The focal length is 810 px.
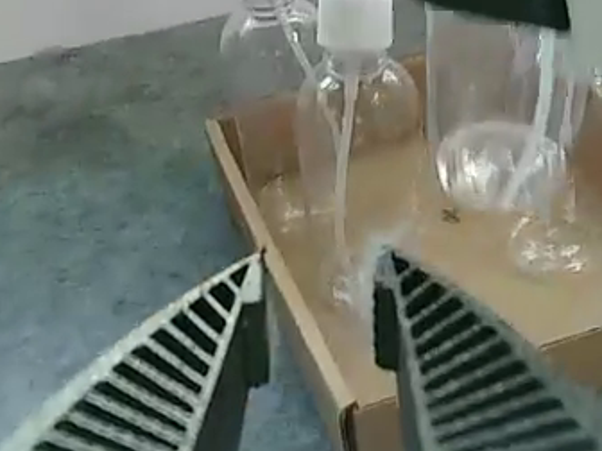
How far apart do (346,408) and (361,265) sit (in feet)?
0.304

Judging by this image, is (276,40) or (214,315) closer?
(214,315)

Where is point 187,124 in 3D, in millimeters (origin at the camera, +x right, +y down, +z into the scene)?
(-56, -50, 398)

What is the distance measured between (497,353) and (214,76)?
0.345m

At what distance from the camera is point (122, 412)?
9.9cm

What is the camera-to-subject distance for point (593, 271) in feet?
0.997

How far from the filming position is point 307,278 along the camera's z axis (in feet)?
1.035

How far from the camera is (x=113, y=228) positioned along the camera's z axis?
0.350 metres

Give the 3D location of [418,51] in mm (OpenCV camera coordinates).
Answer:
(63, -94, 427)

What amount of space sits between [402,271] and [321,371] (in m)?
0.110

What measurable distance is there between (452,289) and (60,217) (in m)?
0.270

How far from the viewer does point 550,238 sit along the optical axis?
31.7 centimetres

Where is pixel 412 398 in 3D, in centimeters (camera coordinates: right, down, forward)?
(1.4, 2.1, 10.0)

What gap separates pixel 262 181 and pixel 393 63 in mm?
111

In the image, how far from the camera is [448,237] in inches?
12.73

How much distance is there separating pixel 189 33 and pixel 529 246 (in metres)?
0.245

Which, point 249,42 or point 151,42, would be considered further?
point 151,42

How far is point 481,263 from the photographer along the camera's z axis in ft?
1.023

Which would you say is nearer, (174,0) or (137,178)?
(137,178)

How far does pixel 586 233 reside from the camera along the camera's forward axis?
0.317 m

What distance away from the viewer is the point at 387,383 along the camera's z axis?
0.913 feet

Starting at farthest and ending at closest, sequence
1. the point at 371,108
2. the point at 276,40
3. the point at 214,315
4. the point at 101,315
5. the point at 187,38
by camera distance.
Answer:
the point at 187,38, the point at 101,315, the point at 276,40, the point at 371,108, the point at 214,315

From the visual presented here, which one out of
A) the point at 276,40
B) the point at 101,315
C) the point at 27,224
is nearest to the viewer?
the point at 276,40
